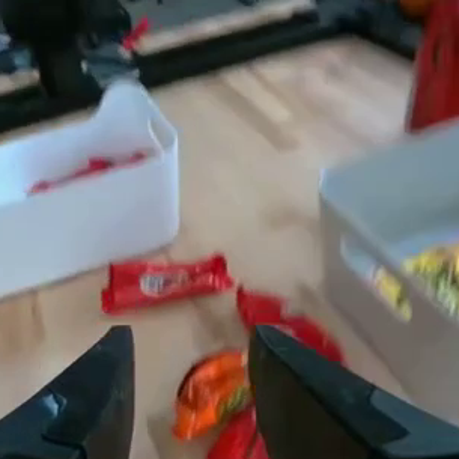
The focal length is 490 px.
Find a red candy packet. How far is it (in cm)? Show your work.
Location: (148, 283)
Edges: (103, 290), (225, 266)
Size in pixels = sqrt((225 - 103)^2 + (290 - 266)^2) = 124 px
Real size: about 8.5 cm
Distance = focal length * real size / size in pixels = 490 * 8.5 / 124 = 33.6 cm
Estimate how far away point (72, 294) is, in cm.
35.5
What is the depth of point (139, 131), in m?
0.426
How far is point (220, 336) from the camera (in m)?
0.308
